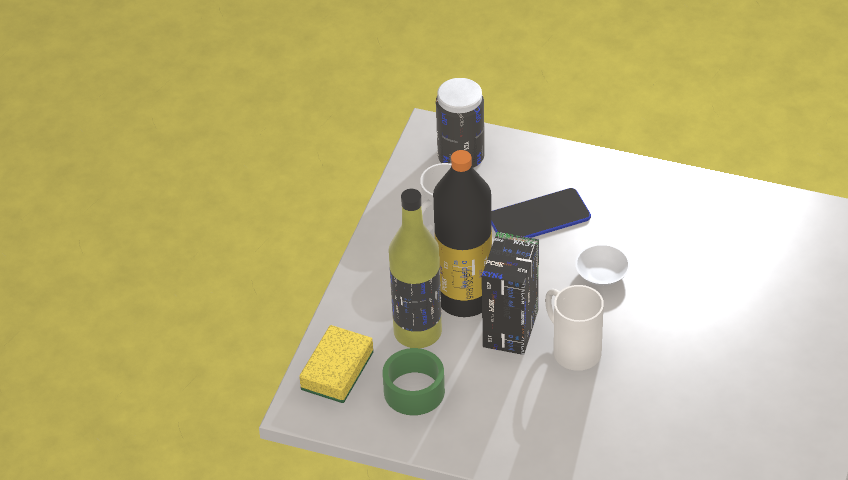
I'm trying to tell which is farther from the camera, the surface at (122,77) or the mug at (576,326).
surface at (122,77)
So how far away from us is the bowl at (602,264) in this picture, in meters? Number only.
3.64
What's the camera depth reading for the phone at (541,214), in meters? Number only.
3.71
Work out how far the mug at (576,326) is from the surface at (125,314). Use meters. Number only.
1.55
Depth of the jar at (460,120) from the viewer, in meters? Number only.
3.70
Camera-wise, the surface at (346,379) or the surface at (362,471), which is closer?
surface at (346,379)
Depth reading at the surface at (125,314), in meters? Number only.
4.72
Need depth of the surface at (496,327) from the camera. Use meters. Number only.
3.49
